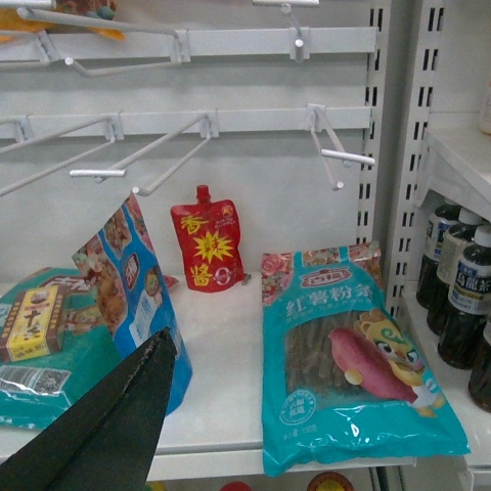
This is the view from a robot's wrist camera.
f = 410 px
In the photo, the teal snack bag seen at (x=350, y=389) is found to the right of the gripper.
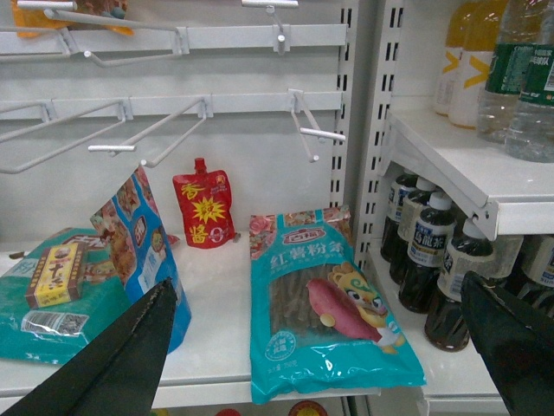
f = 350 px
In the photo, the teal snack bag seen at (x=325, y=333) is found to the right of the gripper.
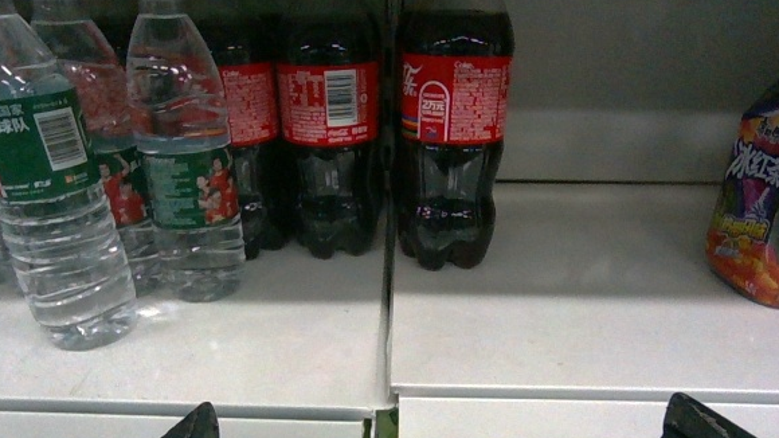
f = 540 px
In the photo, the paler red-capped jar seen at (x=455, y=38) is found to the right of the gripper.
